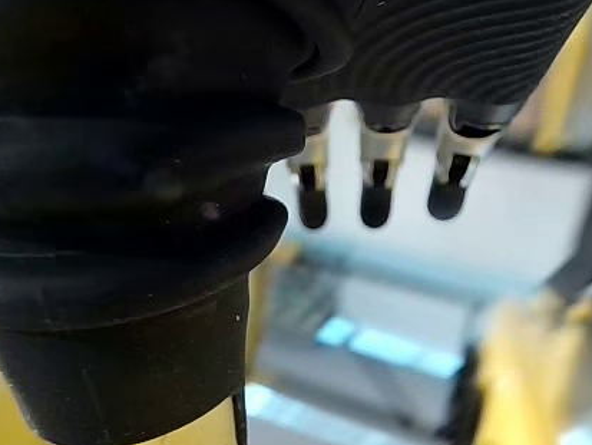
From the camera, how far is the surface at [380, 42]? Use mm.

Approximately 79 millimetres.

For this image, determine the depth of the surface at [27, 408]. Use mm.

67 millimetres.

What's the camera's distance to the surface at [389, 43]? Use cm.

It's about 8.0 centimetres away.

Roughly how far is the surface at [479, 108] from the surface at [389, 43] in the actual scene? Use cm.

Estimated: 3.3 centimetres.

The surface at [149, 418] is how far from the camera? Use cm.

It's roughly 6.9 centimetres from the lens.

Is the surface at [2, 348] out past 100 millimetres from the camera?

No.

